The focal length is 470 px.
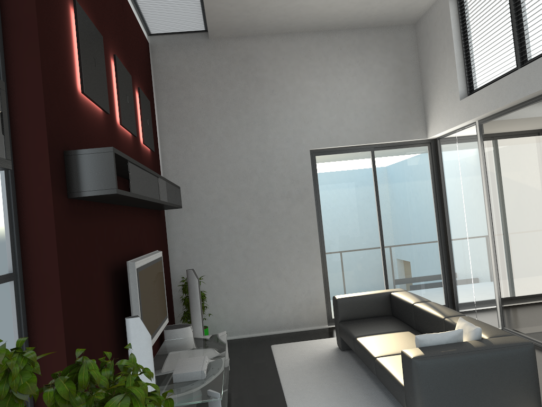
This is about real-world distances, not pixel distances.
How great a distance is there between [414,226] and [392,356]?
3493mm

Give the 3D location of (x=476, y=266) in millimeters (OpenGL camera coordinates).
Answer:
(2835, -865, -6471)

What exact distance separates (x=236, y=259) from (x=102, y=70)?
3.75 meters

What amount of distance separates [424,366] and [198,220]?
437cm

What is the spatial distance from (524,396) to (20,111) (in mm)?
3780

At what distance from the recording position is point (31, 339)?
2.67 m

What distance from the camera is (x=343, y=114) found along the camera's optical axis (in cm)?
719

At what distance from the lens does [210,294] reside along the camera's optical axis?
695 cm

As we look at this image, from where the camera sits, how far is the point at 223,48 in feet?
23.3

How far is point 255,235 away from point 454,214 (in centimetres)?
297

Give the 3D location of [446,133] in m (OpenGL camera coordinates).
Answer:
(2.60, 1.03, -6.95)

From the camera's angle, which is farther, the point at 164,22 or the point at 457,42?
the point at 164,22

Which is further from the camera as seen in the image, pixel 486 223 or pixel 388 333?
pixel 486 223

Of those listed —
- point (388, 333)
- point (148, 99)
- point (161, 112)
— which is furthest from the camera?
point (161, 112)

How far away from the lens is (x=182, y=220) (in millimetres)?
6956

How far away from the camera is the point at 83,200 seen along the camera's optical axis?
3.26 meters

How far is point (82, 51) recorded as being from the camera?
11.1ft

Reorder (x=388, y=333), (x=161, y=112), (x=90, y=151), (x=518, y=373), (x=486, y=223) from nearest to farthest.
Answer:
1. (x=90, y=151)
2. (x=518, y=373)
3. (x=388, y=333)
4. (x=486, y=223)
5. (x=161, y=112)

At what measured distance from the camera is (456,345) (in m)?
3.41

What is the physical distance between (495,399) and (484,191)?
3393 millimetres

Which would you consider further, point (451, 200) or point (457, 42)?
point (451, 200)

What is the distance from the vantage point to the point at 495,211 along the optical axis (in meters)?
5.86

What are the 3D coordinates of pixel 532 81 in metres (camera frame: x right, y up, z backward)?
(2.60, 1.21, -4.68)
